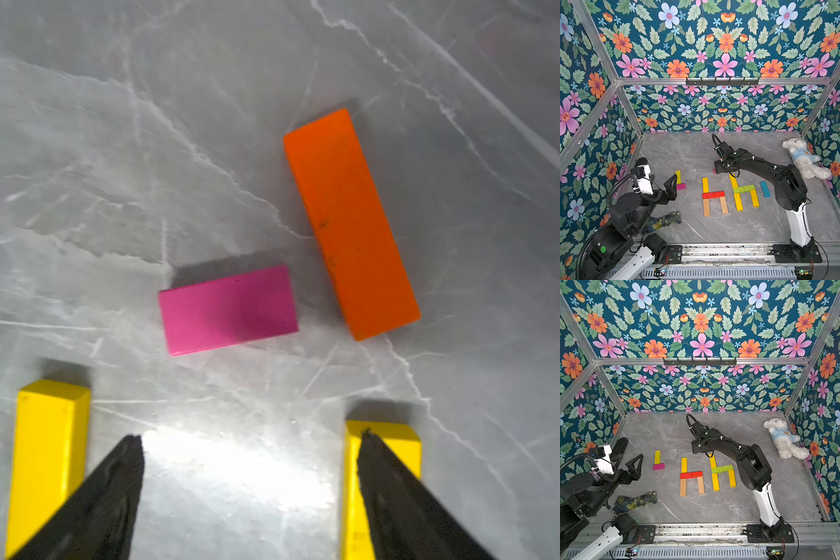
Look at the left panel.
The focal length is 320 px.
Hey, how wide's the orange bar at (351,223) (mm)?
30 mm

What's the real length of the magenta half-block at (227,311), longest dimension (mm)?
59 mm

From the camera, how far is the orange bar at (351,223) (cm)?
13.5 cm

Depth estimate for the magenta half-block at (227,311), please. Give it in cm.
14.2 cm

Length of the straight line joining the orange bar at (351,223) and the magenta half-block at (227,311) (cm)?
6.4 cm

